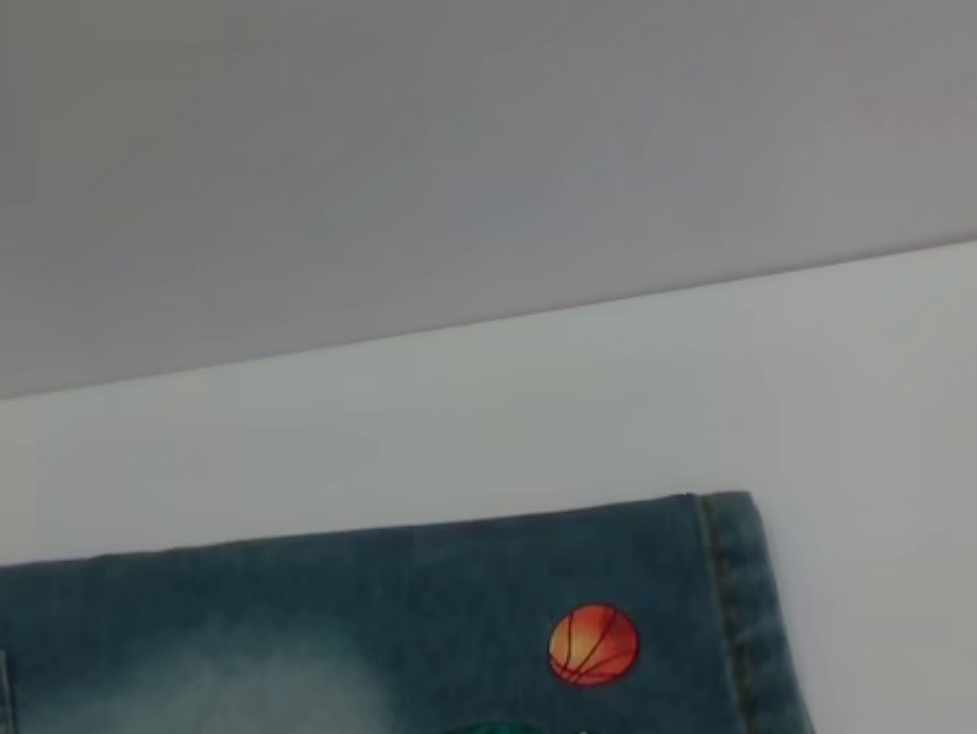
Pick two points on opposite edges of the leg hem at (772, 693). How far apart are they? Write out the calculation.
Real size ≈ 1.8 cm
Endpoints: (736, 700), (799, 688)
Size in pixels = √((799 − 736)² + (700 − 688)²) = 64 px
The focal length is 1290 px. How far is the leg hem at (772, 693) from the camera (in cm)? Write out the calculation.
Depth = focal length × real size ÷ size in pixels = 1290 × 1.8 ÷ 64 = 36.3 cm
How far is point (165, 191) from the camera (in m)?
0.495
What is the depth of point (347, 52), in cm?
43.8
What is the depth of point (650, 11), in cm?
41.5
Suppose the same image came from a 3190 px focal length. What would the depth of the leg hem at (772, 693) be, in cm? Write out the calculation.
Depth = focal length × real size ÷ size in pixels = 3190 × 1.8 ÷ 64 = 89.7 cm
